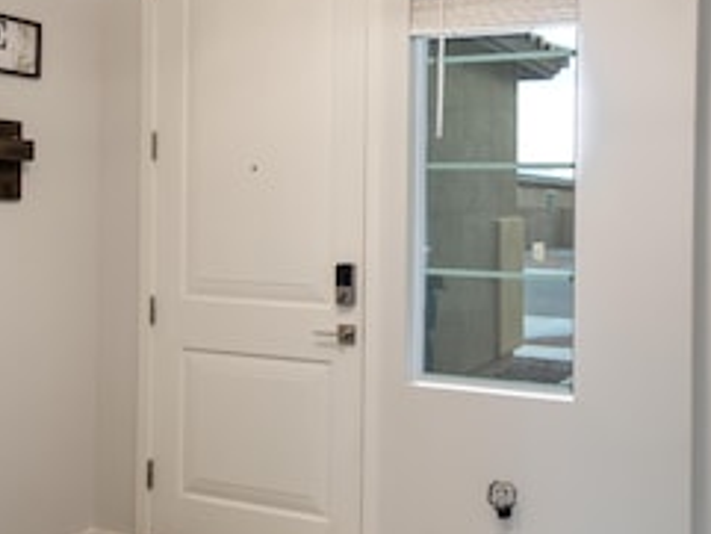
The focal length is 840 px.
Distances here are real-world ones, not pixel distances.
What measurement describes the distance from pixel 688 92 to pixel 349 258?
1232 mm

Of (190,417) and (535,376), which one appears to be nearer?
(535,376)

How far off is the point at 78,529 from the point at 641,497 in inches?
85.1

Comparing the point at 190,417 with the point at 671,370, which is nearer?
the point at 671,370

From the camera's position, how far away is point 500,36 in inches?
104

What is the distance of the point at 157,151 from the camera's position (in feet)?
10.7

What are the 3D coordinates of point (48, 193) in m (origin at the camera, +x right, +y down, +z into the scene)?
(-1.11, -0.28, 3.22)

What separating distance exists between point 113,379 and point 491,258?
1.60m

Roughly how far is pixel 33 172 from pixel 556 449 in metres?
2.07

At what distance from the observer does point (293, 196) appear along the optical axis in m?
3.00

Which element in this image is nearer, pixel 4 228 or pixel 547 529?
pixel 547 529

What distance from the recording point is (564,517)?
8.44ft

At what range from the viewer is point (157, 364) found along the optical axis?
3320 millimetres

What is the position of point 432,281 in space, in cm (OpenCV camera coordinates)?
(27, 4, 284)

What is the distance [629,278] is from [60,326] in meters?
2.10

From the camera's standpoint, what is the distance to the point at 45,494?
3305 millimetres

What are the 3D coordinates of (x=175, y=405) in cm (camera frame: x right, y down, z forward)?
(-66, 51, 330)

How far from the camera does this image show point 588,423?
99.3 inches

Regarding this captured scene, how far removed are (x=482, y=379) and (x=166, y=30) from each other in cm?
175

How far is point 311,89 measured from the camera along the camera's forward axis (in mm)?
2936

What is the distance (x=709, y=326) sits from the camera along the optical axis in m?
2.41
